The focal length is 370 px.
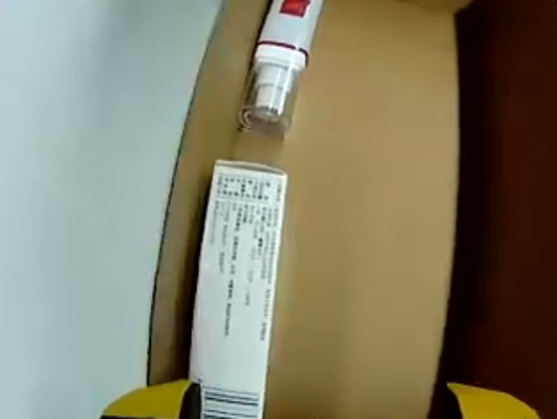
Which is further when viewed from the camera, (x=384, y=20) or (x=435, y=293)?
(x=384, y=20)

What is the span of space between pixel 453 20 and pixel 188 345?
268 millimetres

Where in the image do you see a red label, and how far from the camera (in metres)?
(293, 6), 0.191 metres

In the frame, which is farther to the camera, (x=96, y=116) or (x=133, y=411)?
(x=96, y=116)

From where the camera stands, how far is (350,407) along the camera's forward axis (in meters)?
0.184

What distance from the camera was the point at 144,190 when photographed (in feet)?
0.666

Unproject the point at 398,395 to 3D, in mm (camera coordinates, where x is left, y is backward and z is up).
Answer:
(-66, -185, -105)

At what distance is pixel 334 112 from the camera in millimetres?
212

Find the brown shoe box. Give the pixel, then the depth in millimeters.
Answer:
(366, 231), 201 millimeters

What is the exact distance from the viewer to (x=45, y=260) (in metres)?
0.194

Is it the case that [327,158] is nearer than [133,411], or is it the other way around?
[133,411]

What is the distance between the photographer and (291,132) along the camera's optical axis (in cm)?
20.9

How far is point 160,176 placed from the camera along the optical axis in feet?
0.672

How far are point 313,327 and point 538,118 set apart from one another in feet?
0.539

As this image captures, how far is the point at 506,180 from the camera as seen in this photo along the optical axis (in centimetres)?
18.1

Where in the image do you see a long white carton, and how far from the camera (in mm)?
(242, 311), 129 mm

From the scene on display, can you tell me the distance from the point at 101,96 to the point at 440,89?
217 mm

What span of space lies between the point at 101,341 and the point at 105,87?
15.5 centimetres

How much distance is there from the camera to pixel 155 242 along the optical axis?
0.198m

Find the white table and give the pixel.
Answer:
(64,178)

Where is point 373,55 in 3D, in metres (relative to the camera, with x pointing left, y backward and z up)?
(-0.059, -0.221, 0.099)
